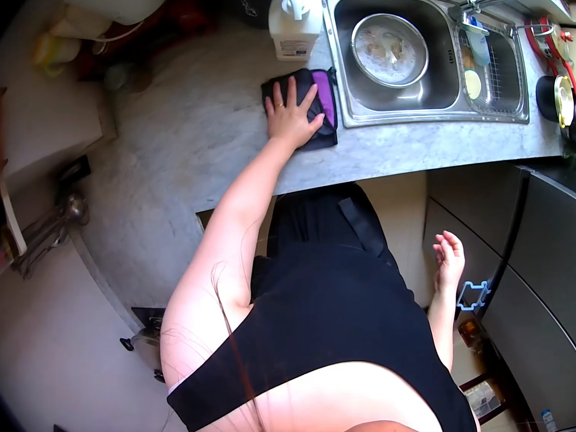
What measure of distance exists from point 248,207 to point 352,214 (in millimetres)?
245

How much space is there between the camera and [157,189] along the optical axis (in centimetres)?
60.2

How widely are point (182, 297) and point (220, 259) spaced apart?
70 mm

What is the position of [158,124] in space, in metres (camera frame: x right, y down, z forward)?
(-0.356, -0.248, 0.524)

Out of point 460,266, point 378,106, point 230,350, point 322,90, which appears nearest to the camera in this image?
point 230,350

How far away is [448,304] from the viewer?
369mm

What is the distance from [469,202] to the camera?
1236 mm

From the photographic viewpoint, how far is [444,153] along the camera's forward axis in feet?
1.759

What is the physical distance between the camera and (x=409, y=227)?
78.17 inches

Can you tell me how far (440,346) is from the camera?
34.3cm

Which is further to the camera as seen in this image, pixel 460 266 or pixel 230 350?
pixel 460 266

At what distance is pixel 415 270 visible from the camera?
5.359 feet

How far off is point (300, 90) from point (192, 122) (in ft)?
0.925

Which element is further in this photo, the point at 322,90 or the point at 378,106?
the point at 378,106

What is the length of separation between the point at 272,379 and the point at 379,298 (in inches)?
6.99

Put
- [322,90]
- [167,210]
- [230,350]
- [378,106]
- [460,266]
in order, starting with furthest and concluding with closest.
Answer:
[378,106] > [167,210] > [322,90] > [460,266] > [230,350]

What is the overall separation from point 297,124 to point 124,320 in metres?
1.215

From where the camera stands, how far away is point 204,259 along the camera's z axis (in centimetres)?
26.9

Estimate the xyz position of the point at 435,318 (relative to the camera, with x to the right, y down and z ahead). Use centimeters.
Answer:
(30.2, 21.5, 37.4)

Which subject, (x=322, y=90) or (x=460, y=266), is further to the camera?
(x=322, y=90)

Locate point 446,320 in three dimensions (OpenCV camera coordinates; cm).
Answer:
(32.3, 21.7, 35.9)

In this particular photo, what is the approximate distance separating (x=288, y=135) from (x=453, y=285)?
47.6 cm

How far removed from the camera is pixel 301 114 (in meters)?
0.488
